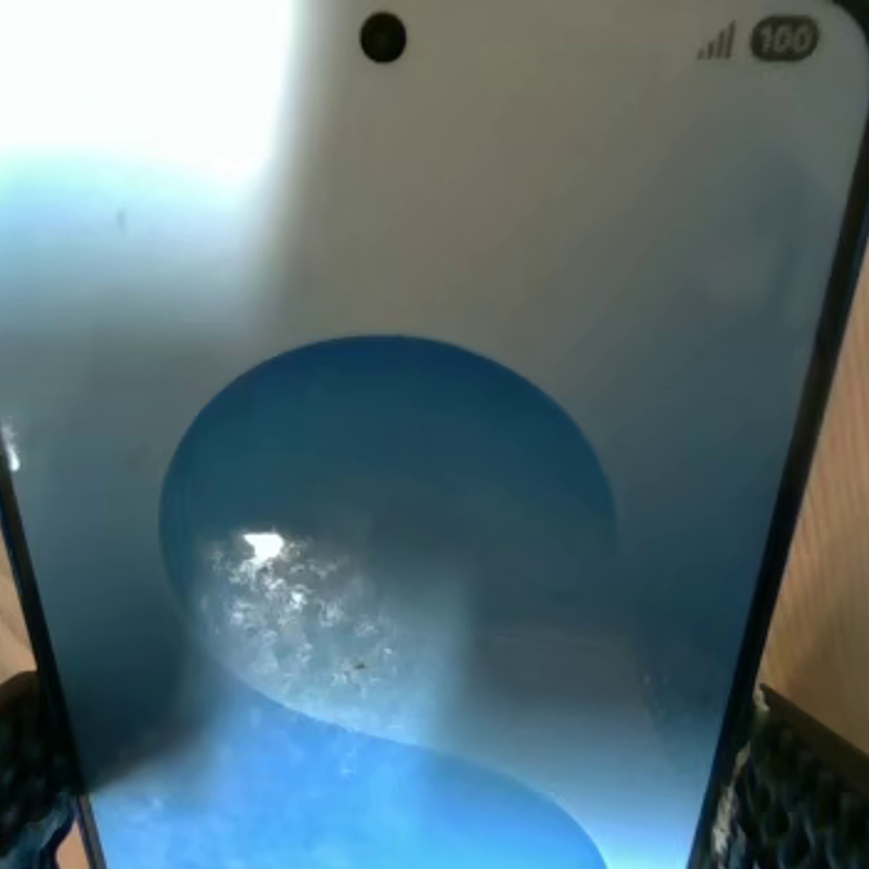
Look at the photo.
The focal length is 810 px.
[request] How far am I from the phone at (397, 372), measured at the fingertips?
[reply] 4.7 cm.
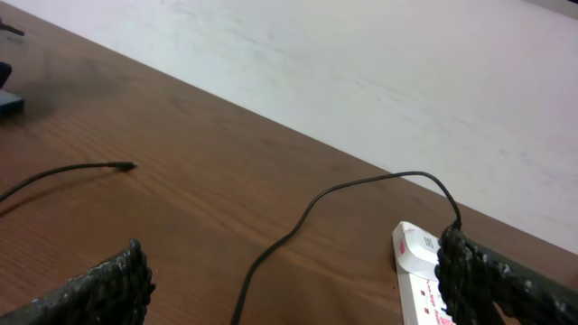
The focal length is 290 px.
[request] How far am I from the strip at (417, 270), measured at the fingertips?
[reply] 28.8 cm.
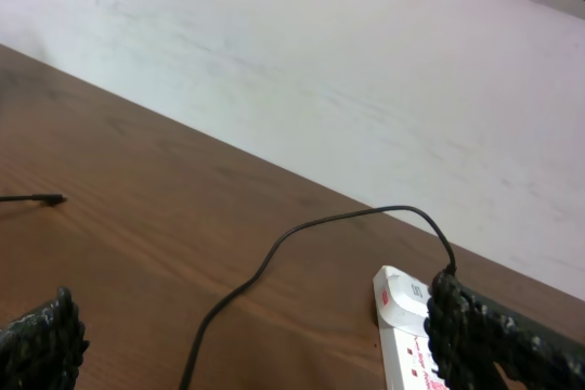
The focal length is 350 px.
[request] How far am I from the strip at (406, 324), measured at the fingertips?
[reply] 28.9 cm.
